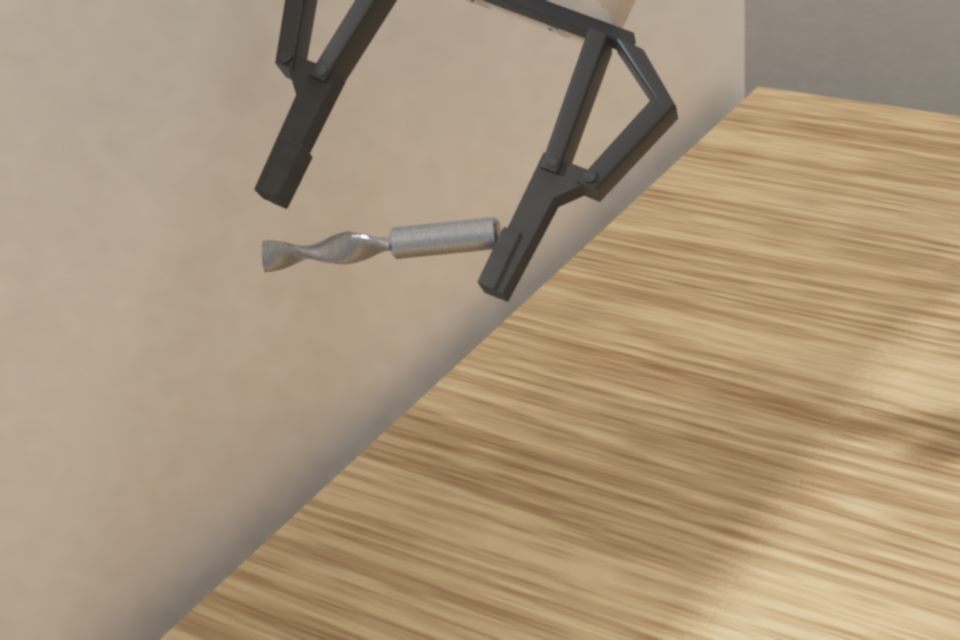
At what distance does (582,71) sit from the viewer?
57.6 cm

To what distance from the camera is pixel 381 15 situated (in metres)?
0.608

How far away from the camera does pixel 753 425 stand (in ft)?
2.420

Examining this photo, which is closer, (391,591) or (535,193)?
(535,193)

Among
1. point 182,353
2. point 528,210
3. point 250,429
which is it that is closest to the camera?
point 528,210

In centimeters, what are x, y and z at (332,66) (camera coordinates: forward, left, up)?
(59.5, 5.5, 9.4)

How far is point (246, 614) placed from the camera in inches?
25.82

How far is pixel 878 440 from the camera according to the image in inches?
28.32

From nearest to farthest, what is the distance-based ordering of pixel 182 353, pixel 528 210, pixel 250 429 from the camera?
pixel 528 210 → pixel 182 353 → pixel 250 429

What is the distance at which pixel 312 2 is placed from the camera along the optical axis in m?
0.613

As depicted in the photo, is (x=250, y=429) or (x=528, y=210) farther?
(x=250, y=429)

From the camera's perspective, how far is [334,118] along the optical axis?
699 mm

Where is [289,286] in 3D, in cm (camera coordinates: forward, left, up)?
(69.7, 8.3, 1.5)

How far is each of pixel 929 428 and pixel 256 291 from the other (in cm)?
30.6

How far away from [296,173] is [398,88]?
0.502ft

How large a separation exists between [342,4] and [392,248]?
0.516ft

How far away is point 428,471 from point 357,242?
178 mm

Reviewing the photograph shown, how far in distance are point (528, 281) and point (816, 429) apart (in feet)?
0.687

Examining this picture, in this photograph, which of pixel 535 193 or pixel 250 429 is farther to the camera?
pixel 250 429

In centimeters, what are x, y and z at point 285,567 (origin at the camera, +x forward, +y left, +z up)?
(68.0, 8.2, -10.5)

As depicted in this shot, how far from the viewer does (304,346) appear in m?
0.716

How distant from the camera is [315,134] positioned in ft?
1.969

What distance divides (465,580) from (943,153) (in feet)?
1.502
